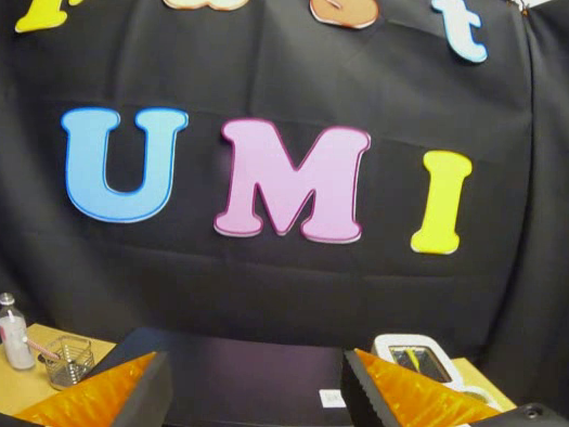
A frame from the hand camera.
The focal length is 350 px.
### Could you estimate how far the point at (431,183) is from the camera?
Around 33.9 inches.

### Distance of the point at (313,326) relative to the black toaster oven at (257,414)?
Around 21.3 inches.

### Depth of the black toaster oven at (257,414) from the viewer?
Around 12.0 inches.

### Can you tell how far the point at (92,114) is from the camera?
Around 28.2 inches.

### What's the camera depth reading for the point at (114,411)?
Around 3.3 inches.

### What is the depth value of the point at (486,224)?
Around 35.4 inches.

